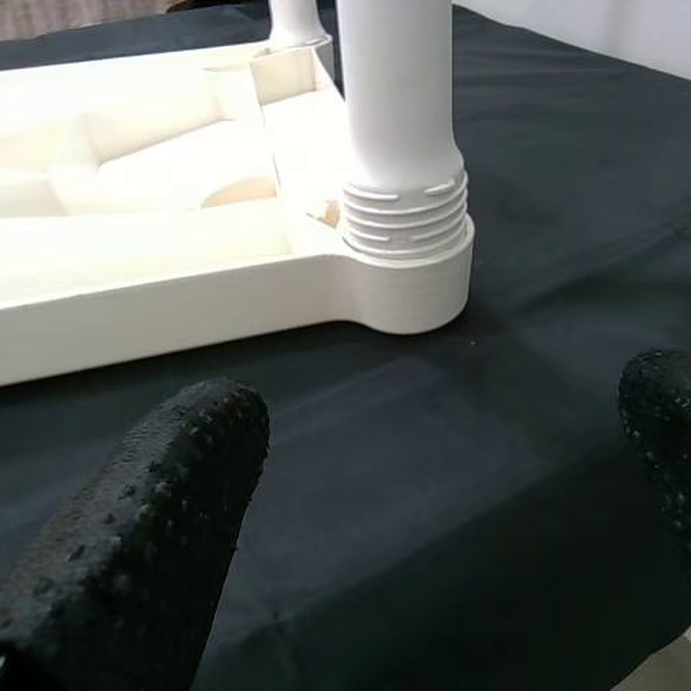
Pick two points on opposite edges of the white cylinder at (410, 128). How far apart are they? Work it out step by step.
Real size ~ 3.7 cm
Edge pixels: (350, 130), (450, 128)
Apparent size = sqrt((450 - 350)**2 + (130 - 128)**2) = 100 px
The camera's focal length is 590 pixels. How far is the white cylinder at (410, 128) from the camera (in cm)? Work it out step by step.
Distance from the camera = focal length * real size / apparent size = 590 * 3.7 / 100 = 21.8 cm
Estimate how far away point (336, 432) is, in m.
0.223
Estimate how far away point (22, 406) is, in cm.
23.4
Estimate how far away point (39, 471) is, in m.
0.213
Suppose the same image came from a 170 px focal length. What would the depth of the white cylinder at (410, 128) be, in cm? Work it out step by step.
Distance from the camera = focal length * real size / apparent size = 170 * 3.7 / 100 = 6.3 cm
